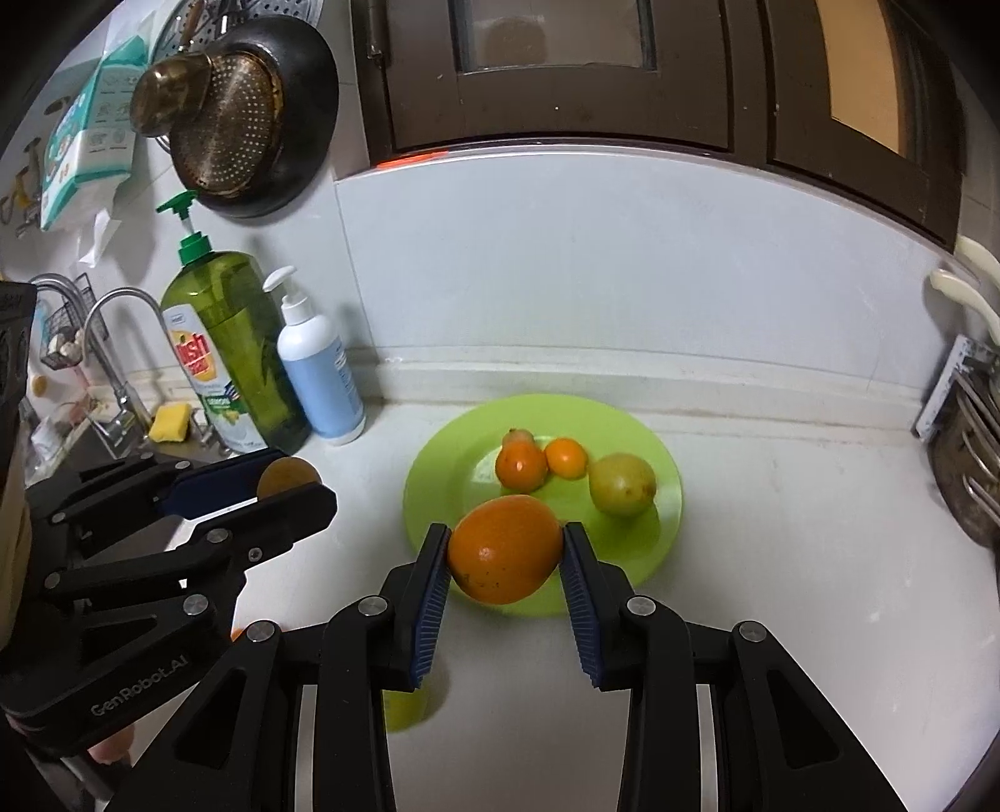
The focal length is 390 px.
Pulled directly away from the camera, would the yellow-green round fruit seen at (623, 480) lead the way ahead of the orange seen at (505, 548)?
Yes.
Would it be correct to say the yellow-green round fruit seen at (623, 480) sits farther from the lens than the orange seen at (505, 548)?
Yes.
